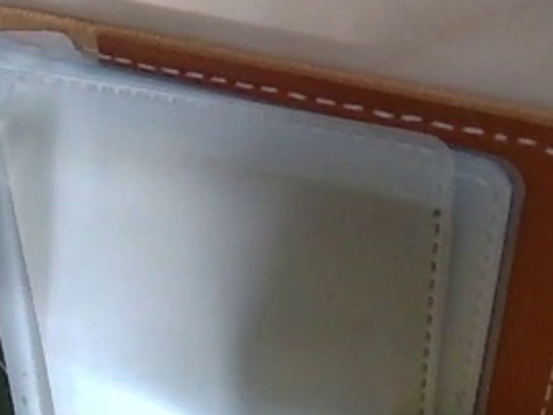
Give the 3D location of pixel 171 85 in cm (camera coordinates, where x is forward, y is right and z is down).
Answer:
(8.4, -1.1, -1.3)

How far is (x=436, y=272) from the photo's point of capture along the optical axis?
80 millimetres

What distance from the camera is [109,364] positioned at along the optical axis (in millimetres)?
105

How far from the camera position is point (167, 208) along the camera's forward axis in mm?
90

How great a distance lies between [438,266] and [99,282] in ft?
0.14

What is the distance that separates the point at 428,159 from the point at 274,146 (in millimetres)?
16

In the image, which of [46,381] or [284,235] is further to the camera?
[46,381]

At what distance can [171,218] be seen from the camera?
9.0cm

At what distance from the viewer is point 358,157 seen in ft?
0.26

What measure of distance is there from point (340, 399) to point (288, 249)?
0.02 m

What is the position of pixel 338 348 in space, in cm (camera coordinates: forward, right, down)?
(8.9, 0.7, 1.5)

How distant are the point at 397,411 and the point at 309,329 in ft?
0.04

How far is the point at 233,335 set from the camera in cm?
9.4

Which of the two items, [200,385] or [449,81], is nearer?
[449,81]

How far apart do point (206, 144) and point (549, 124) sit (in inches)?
1.34

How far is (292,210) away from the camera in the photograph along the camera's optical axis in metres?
0.08

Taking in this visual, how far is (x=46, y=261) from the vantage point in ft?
0.33

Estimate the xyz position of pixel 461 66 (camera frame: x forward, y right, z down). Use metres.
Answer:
(0.075, 0.017, -0.013)

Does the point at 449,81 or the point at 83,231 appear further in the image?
the point at 83,231

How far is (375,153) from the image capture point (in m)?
0.08
